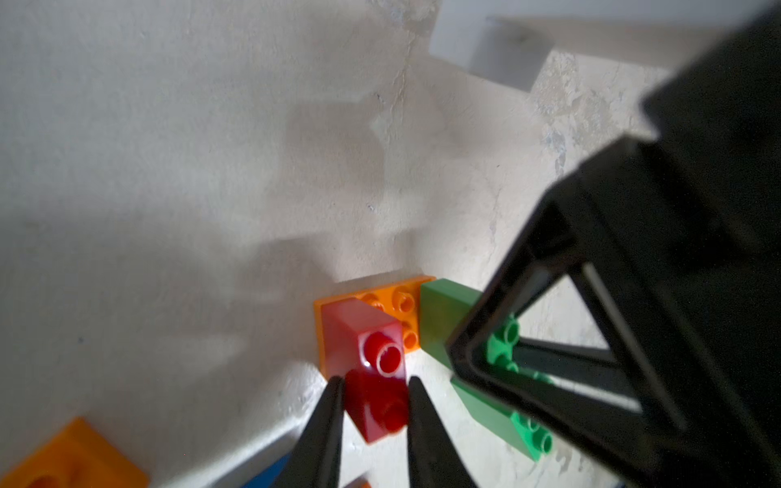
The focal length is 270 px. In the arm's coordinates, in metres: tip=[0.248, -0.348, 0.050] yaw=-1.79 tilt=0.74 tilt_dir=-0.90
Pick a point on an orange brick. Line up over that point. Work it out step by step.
Orange brick: pixel (402, 298)
Spot straight below the gripper: (378, 391)
Error right in the picture ≈ 0.025 m
Error up in the picture ≈ 0.026 m
Picture right, in the arm's axes = (cos(yaw), sin(yaw)) = (cos(-1.79), sin(-1.79)) = (-0.217, -0.976)
Picture up, in the arm's axes = (-sin(yaw), cos(yaw)) = (0.976, -0.217)
Move = error right × picture right + error up × picture up = 0.025 × (-0.217, -0.976) + 0.026 × (0.976, -0.217) = (0.020, -0.030) m
New position = tip + move = (0.248, -0.348) + (0.020, -0.030) = (0.268, -0.378) m
Length of the move = √(0.020² + (-0.030)²) = 0.036 m
Lined up already (within 0.02 m)? 0.036 ≥ 0.02, so no
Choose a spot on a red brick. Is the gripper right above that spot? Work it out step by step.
Red brick: pixel (363, 338)
Spot straight below the gripper: (378, 391)
Error right in the picture ≈ -0.011 m
Error up in the picture ≈ 0.020 m
Picture right, in the arm's axes = (cos(yaw), sin(yaw)) = (cos(-1.79), sin(-1.79)) = (-0.217, -0.976)
Picture up, in the arm's axes = (-sin(yaw), cos(yaw)) = (0.976, -0.217)
Move = error right × picture right + error up × picture up = -0.011 × (-0.217, -0.976) + 0.020 × (0.976, -0.217) = (0.022, 0.006) m
New position = tip + move = (0.248, -0.348) + (0.022, 0.006) = (0.270, -0.342) m
Length of the move = √(0.022² + 0.006²) = 0.023 m
Lined up (within 0.02 m)? 0.023 ≥ 0.02, so no
